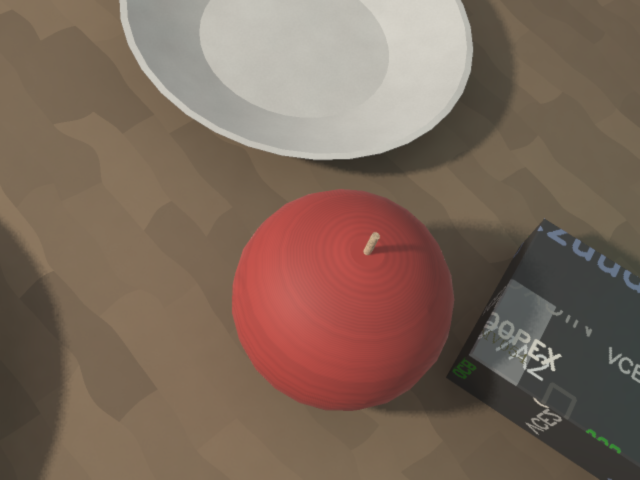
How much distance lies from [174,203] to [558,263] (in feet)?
0.518

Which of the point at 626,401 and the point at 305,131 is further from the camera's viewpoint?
the point at 305,131

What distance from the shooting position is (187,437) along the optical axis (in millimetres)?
275

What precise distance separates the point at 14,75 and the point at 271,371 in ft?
0.598

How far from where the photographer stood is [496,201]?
1.158 feet

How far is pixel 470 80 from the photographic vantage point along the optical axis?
38.6 cm

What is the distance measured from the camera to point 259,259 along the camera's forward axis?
250 mm

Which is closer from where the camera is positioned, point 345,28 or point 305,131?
point 305,131

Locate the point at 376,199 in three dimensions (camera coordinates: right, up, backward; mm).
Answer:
(19, 14, -261)

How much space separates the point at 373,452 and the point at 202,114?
150 mm

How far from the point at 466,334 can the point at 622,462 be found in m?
0.075

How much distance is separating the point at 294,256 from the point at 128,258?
0.091 m

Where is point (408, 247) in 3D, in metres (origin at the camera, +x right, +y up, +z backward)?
(0.028, -0.002, -0.249)

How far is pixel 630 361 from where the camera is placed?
29.4 centimetres

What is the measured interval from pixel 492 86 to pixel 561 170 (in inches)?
2.18

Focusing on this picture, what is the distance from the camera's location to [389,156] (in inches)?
13.91

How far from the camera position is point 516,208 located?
1.159ft

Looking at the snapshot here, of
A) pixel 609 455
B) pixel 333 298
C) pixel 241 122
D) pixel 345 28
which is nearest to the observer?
pixel 333 298

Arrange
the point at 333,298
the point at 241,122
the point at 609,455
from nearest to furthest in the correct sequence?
the point at 333,298
the point at 609,455
the point at 241,122

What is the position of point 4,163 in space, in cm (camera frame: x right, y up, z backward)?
(-12.8, 3.1, -31.3)

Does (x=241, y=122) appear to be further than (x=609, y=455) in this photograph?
Yes

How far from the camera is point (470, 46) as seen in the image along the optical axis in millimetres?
365

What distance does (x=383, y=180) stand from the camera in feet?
1.135
